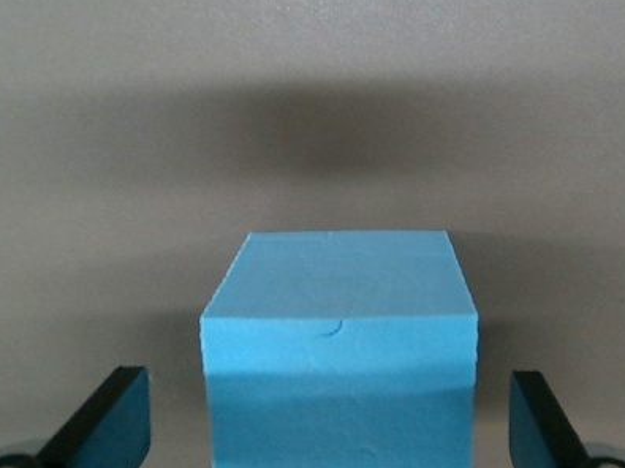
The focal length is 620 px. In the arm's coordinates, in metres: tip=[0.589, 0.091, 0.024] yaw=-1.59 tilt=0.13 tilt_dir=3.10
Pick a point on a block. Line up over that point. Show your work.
Block: pixel (339, 389)
Going straight down, the gripper lands at: (331, 382)
Error right in the picture ≈ 0.004 m
Error up in the picture ≈ 0.014 m
Picture right, in the arm's axes = (cos(yaw), sin(yaw)) = (cos(-1.59), sin(-1.59)) = (-0.019, -1.000)
Picture up, in the arm's axes = (-sin(yaw), cos(yaw)) = (1.000, -0.019)
Move = error right · picture right + error up · picture up = 0.004 · (-0.019, -1.000) + 0.014 · (1.000, -0.019) = (0.014, -0.004) m
Target = tip + move = (0.589, 0.091) + (0.014, -0.004) = (0.603, 0.087) m
Distance to move = √(0.014² + (-0.004)²) = 0.015 m
Lined up to begin with (within 0.02 m)? 0.015 < 0.02, so yes
